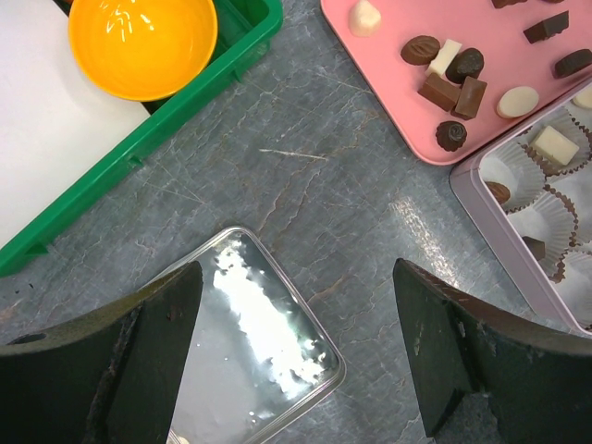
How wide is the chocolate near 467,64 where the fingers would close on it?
about 2.7 cm
